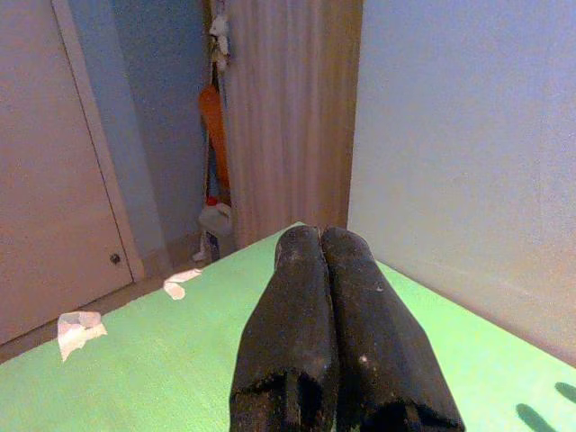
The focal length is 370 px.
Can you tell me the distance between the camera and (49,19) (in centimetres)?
80.5

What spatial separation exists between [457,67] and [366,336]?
37.0 cm

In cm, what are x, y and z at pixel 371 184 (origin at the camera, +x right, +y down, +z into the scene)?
(10.4, -4.5, 47.7)

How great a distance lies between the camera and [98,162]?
97.0 cm

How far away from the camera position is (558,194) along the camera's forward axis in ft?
1.08

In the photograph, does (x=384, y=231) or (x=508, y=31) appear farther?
(x=384, y=231)

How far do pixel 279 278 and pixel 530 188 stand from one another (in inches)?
14.14

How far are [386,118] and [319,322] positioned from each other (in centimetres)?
40.6

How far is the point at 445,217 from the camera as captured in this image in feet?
1.37

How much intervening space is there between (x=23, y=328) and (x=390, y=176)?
108.0cm

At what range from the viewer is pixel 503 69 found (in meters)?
0.33

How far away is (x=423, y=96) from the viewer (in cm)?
38.9

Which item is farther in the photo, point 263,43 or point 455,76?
point 263,43

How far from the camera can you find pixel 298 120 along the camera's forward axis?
2.424ft

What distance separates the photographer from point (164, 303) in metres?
0.43

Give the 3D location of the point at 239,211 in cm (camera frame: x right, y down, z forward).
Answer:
(-14.3, -2.0, 101.8)

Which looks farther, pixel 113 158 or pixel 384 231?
pixel 113 158

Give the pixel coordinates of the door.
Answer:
[45,180]
